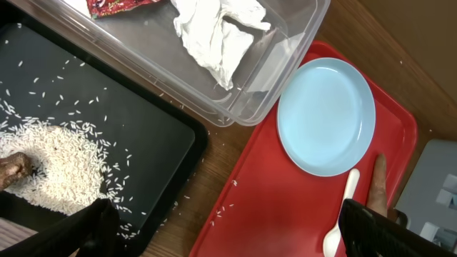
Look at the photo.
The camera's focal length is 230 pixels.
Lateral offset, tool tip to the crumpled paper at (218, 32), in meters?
In the left-right direction, the crumpled paper at (218, 32) is displaced from the claw by 0.014m to the left.

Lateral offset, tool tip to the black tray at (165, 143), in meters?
In the left-right direction, the black tray at (165, 143) is displaced from the claw by 0.084m to the left.

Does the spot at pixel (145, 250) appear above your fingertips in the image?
No.

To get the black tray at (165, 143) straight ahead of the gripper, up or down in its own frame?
To aim directly at the black tray at (165, 143), the end effector must shift, in its own frame, down.

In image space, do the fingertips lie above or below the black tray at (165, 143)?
In the photo, the fingertips are below the black tray at (165, 143).

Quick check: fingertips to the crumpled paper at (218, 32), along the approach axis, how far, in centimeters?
For the fingertips to be even with the crumpled paper at (218, 32), the arm must advance 24.2cm.

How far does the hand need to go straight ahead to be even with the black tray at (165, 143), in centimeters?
Counting only the direction the gripper points, the black tray at (165, 143) is ahead of the jaw tips by 19.6cm.

